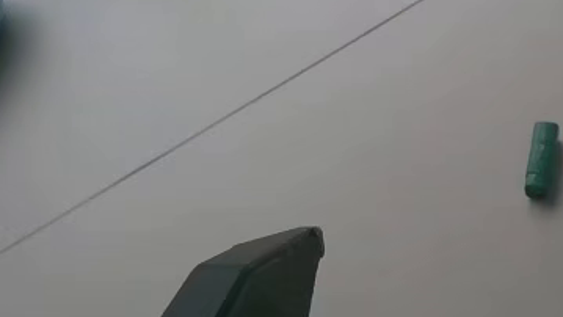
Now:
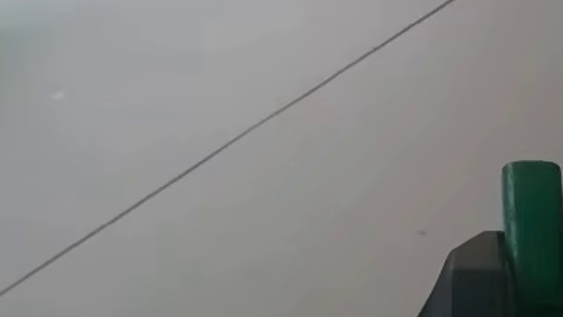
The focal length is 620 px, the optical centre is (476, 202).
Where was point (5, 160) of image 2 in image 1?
[234, 10]
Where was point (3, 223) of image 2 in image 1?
[241, 57]
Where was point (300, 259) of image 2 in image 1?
[494, 95]
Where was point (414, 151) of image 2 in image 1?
out of view
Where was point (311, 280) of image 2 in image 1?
[504, 110]
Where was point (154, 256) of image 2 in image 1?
[369, 87]
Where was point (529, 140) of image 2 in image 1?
out of view
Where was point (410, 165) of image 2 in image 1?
out of view
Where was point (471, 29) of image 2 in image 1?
out of view
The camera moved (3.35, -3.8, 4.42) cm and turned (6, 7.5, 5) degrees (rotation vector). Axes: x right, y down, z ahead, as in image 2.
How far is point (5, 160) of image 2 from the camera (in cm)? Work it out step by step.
Match in image 1: (234, 10)
Lens distortion: too large to triangulate
Estimated depth: about 27.8 cm
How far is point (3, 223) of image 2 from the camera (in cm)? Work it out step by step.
Match in image 1: (241, 57)
Lens distortion: too large to triangulate
Estimated depth: about 25.2 cm
